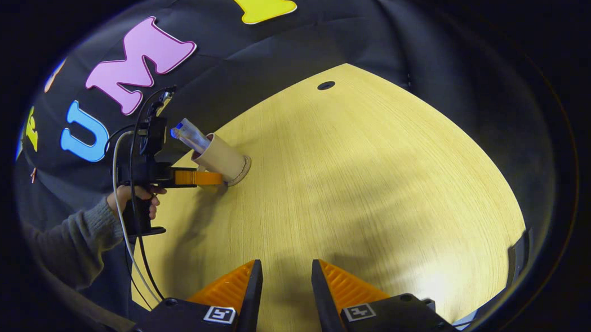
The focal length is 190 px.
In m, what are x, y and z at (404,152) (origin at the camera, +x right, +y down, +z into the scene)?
(0.169, -0.027, 0.242)

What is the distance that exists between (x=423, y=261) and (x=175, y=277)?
0.52m

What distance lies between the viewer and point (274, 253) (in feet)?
0.79

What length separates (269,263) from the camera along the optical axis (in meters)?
0.23

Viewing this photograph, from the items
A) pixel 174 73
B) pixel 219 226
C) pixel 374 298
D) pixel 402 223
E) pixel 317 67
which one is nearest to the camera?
pixel 374 298

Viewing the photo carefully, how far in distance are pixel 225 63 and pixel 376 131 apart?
0.49 meters

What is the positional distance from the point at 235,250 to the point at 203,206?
0.631 ft

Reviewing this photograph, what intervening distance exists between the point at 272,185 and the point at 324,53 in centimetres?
53.5

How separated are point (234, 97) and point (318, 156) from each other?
1.428 feet

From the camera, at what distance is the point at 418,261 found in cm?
14.5

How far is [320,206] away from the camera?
0.26 metres

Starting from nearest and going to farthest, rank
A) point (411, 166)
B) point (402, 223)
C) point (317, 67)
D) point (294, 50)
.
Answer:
point (402, 223), point (411, 166), point (294, 50), point (317, 67)

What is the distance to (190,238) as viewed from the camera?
0.36 meters

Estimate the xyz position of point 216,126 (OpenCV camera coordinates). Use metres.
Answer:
(-0.305, -0.184, 0.649)

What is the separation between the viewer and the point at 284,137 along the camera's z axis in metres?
0.41

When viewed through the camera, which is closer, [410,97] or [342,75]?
[410,97]

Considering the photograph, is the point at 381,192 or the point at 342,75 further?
the point at 342,75

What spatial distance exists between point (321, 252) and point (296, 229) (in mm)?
58

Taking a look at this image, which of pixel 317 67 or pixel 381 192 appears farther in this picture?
pixel 317 67

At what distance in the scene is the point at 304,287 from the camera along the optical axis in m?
0.18

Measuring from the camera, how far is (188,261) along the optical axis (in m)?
0.31

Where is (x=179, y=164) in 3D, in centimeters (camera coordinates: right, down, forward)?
(-51.0, -2.3, 68.1)

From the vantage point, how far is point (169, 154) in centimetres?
67.8
